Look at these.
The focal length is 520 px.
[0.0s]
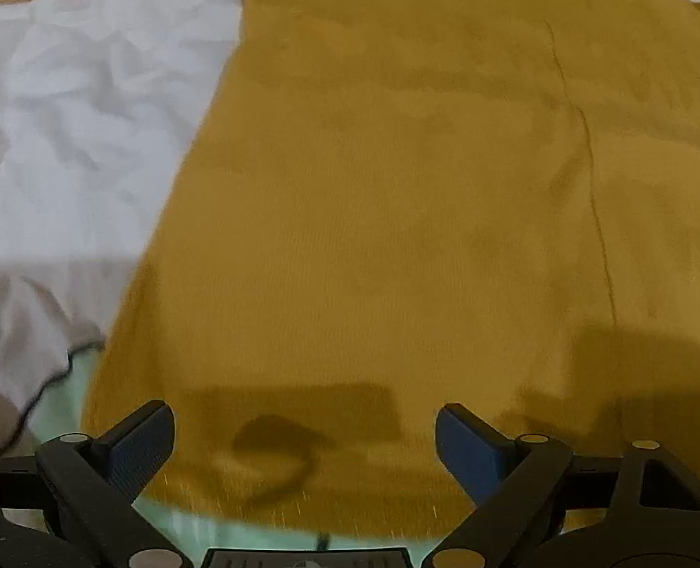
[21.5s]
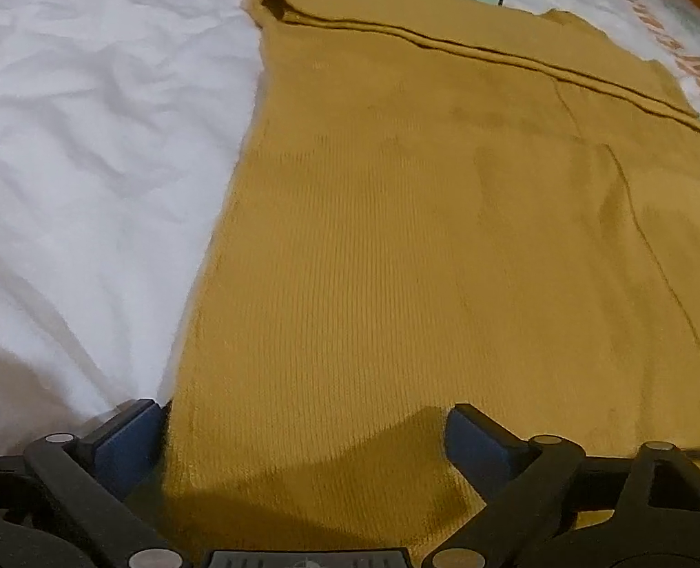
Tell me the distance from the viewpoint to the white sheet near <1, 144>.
0.163 metres.

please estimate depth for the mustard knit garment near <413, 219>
0.186 metres.

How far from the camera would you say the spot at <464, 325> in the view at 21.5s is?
0.161 metres.

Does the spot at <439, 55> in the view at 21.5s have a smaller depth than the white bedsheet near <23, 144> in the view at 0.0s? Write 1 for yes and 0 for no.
0

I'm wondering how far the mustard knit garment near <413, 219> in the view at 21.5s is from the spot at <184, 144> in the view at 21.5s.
0.092 metres.

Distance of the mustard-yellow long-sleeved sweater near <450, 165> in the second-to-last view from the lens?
0.228 metres.

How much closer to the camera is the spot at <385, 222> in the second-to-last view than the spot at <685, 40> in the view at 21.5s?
0.379 metres.

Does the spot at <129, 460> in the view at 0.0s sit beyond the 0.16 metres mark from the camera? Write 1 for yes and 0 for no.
0

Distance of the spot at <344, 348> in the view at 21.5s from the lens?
0.145 metres.

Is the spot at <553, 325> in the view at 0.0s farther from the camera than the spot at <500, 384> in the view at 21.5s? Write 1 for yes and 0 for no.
1

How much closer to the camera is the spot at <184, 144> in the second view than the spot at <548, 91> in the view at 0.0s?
0.069 metres.

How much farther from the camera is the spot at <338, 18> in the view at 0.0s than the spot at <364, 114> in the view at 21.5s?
0.046 metres.

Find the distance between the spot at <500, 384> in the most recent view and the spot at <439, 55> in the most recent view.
0.218 metres.

